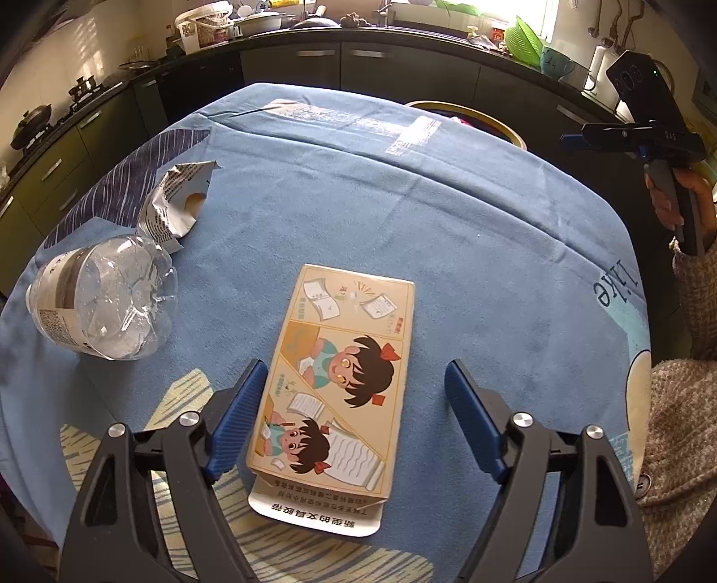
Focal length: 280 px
The scene depth at the blue tablecloth at x=471, y=251 is 0.165 m.
From pixel x=266, y=470 to the blue tablecloth at x=471, y=251 it is 0.163 m.
The range from the camera to pixel x=428, y=319 is 0.139 m.
Given pixel x=486, y=455 and pixel x=213, y=99, the farther one from the lens is pixel x=213, y=99.
The estimated depth of pixel x=142, y=325 from the camera is 0.104 m.
In camera coordinates, pixel x=266, y=470 has a depth of 0.085 m.
Along the camera's viewing axis, pixel x=403, y=483 is 0.096 m out.
